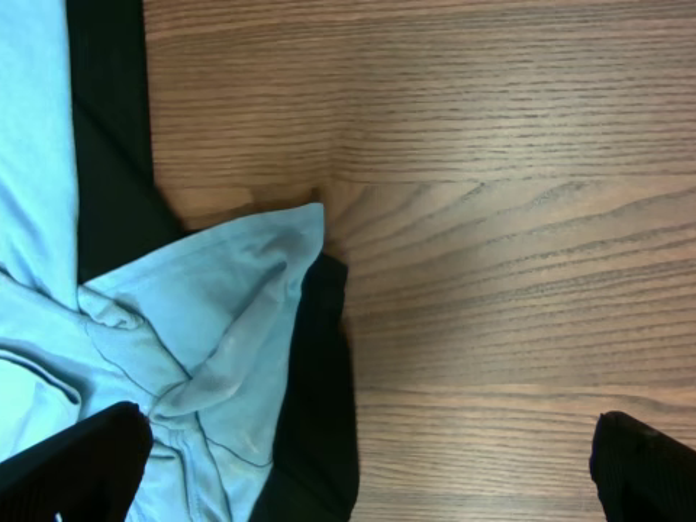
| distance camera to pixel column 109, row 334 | 27 cm |
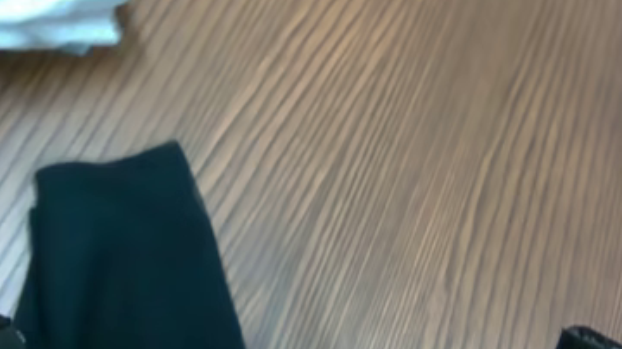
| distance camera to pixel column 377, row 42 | 39 cm |
